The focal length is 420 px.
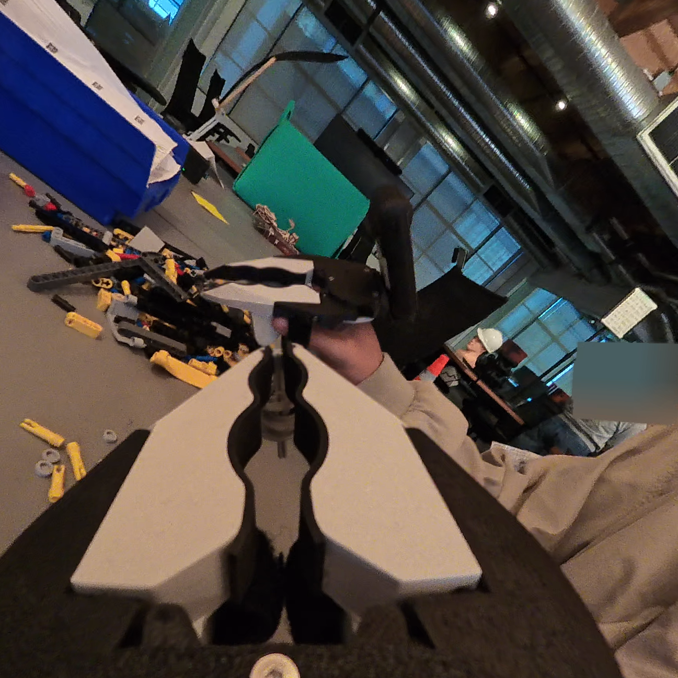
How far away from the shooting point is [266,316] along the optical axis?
0.367 m

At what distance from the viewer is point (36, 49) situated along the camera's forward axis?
36.4 cm

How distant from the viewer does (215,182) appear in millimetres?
1275

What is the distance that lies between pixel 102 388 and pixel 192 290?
0.163 metres

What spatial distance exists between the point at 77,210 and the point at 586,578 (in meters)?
0.577

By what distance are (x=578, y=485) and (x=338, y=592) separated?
442mm

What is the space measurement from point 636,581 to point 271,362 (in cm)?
36.5

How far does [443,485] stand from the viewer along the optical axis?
8.2cm

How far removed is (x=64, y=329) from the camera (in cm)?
26.2

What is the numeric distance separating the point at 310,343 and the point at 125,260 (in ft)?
0.578

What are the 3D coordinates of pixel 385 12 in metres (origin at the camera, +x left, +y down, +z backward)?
(-0.433, -3.531, -5.231)

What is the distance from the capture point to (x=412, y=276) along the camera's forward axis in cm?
38.2

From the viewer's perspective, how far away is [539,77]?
4.739 meters

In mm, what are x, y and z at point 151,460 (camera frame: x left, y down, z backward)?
(39, 25, -79)

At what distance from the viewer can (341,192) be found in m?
1.395

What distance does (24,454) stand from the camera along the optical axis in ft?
0.569

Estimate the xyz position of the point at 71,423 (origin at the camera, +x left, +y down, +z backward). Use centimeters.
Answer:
(14.6, 4.6, -20.7)

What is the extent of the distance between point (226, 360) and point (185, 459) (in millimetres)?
316
